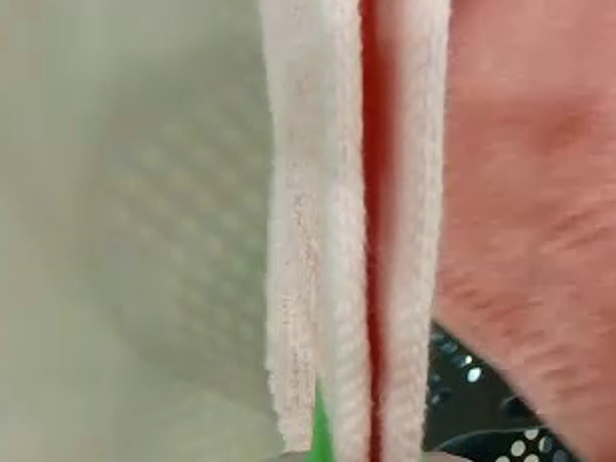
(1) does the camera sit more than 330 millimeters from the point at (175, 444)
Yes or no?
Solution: Yes.
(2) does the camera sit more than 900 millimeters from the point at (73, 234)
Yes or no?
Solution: No.
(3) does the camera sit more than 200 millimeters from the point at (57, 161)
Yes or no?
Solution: Yes.
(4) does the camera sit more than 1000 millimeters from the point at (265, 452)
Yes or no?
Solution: No.
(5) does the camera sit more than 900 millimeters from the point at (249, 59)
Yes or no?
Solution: No.
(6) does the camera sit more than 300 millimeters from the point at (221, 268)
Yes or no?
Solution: Yes.
